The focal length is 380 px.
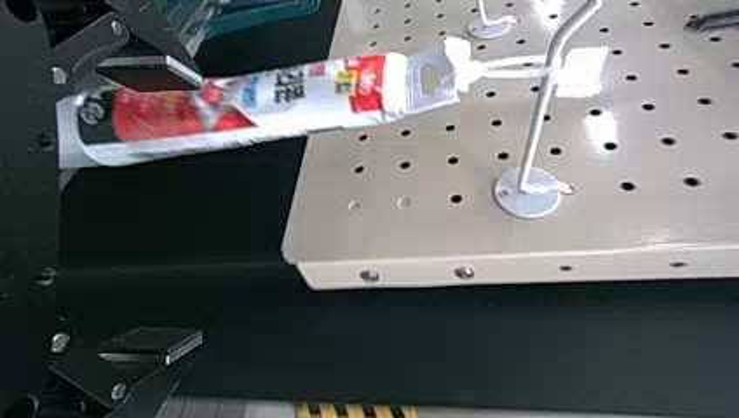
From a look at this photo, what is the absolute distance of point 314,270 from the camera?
20.7 centimetres

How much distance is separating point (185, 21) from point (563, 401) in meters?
0.410

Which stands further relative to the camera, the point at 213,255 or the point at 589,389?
the point at 213,255

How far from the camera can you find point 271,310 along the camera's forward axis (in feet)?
0.746

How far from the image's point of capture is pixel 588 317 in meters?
0.191

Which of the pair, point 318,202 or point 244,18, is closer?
point 318,202

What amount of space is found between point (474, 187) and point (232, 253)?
144 millimetres

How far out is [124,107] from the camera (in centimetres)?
14.7

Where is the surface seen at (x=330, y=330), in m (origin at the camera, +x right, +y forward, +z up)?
(-0.026, 0.214, -0.070)

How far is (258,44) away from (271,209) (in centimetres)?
21.3

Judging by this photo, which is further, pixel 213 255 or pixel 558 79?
pixel 213 255

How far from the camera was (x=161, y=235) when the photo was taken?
9.60 inches

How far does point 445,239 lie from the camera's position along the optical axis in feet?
0.642

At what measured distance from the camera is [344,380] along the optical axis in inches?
7.69

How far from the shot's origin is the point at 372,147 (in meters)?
0.246

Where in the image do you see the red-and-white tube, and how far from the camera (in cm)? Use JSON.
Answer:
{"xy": [262, 96], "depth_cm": 14.5}

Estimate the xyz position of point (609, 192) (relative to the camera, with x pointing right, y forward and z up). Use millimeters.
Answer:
(120, 193, 8)

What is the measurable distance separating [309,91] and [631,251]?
16.0 centimetres
